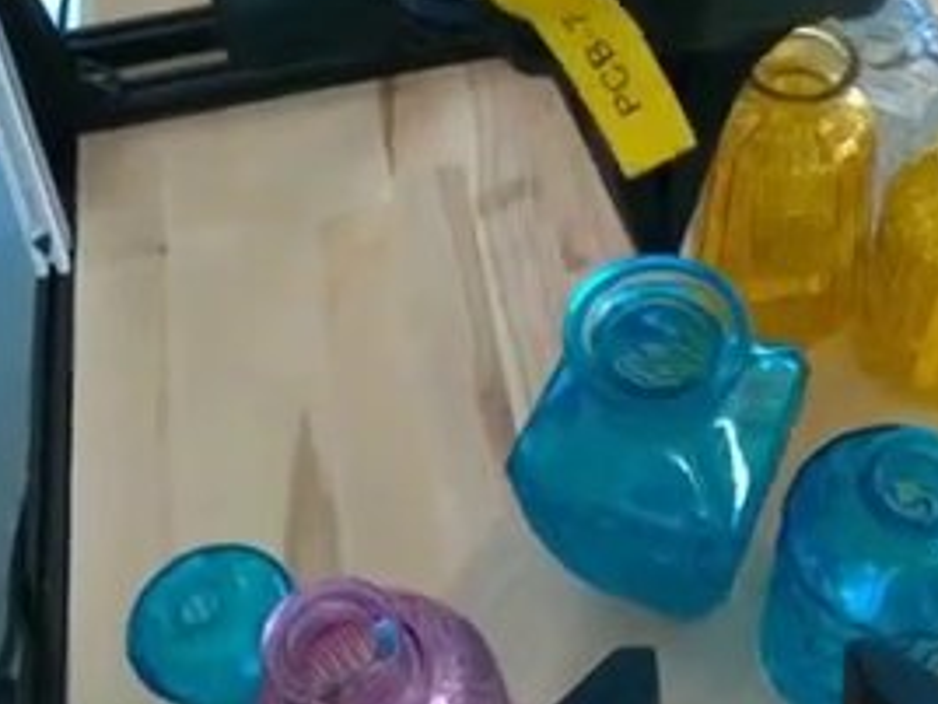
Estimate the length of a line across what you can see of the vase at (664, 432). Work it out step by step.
Physical size ≈ 6.3 cm
Endpoints: (549, 386), (776, 478)
Size in the image = √((776 - 549)² + (478 - 386)²) = 245 px
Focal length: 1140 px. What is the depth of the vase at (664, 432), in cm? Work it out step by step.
Distance from the camera = focal length × physical size / size in the image = 1140 × 6.3 / 245 = 29.3 cm
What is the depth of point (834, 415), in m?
0.412
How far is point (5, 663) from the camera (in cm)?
50.6
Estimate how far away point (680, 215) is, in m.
0.289
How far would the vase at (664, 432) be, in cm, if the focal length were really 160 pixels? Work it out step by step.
Distance from the camera = focal length × physical size / size in the image = 160 × 6.3 / 245 = 4.1 cm
